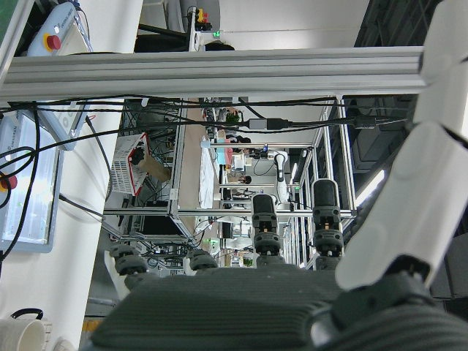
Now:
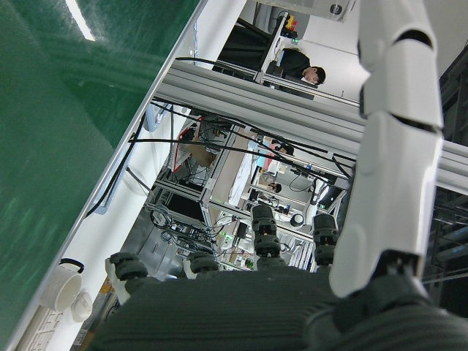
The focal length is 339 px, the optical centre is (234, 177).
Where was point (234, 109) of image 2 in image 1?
[123, 85]
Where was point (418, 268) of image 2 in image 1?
on the gripper
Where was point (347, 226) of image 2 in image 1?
on the gripper
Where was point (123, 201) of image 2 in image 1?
[74, 233]
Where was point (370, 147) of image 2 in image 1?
moved
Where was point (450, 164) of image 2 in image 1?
[353, 69]
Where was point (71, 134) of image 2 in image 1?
out of view
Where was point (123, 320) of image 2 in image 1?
on the gripper
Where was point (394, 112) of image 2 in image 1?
moved
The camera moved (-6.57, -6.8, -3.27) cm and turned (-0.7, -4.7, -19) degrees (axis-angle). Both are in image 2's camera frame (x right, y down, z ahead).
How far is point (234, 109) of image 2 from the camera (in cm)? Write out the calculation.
Same point in image 1: (123, 85)
Lens distortion: small
Without the rotation = (123, 85) rotated by (0.7, 4.7, 19) degrees = (188, 56)
Parallax in y = 56 - 109 = -53 px
Pixels from centre = 56 - 177 = -121 px
Depth = (focal length × move down - pixels from centre × move ahead) / parallax = (339 × (-6.8) - (-121) × (-3.27)) / (-53) = (-2305.2 - 395.67) / (-53) = -2700.87 / (-53) = 51.0 cm
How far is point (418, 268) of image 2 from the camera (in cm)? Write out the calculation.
Same point in image 1: it moves with the camera, so can't triangulate
Depth by eye ≈ 9.2 cm
